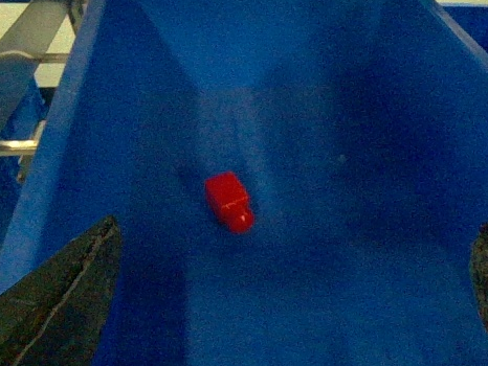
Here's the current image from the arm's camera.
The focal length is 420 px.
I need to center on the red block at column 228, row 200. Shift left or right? left
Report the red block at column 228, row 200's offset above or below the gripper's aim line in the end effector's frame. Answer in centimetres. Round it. 18 down
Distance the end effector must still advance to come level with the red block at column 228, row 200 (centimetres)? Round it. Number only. 24
